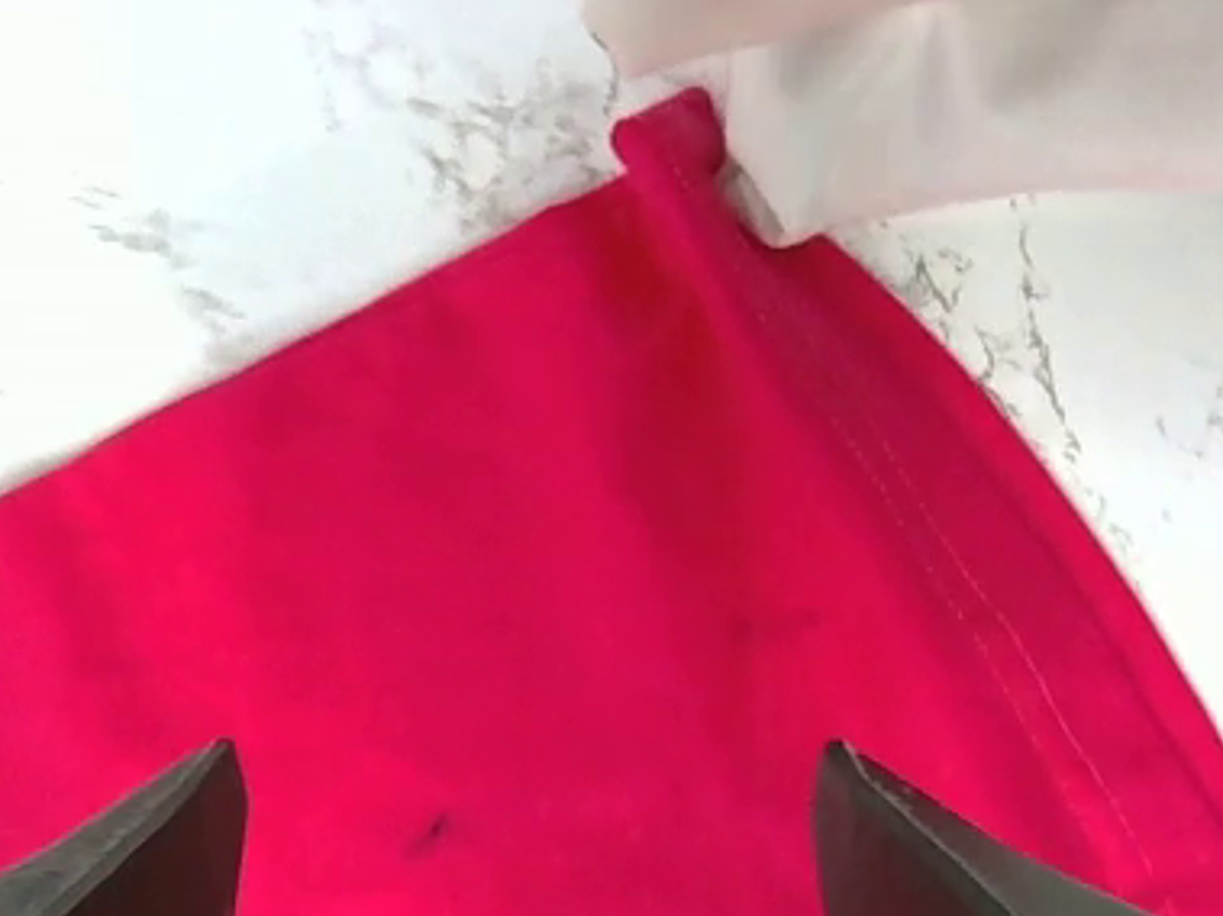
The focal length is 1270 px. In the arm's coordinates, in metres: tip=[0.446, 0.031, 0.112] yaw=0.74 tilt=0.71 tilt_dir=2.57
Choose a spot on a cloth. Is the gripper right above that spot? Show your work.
Cloth: pixel (908, 72)
Going straight down, the gripper lands at: (635, 627)
Offset right in the image ≈ 0.045 m
Offset up in the image ≈ 0.089 m
Image right, in the arm's axes = (cos(yaw), sin(yaw)) = (cos(0.74), sin(0.74)) = (0.738, 0.674)
Image up, in the arm's axes = (-sin(yaw), cos(yaw)) = (-0.674, 0.738)
Move = offset right × image right + offset up × image up = 0.045 × (0.738, 0.674) + 0.089 × (-0.674, 0.738) = (-0.027, 0.096) m
Target = tip + move = (0.446, 0.031) + (-0.027, 0.096) = (0.419, 0.127) m
Length of the move = √((-0.027)² + 0.096²) = 0.100 m
Lined up (within 0.02 m)? 0.100 ≥ 0.02, so no
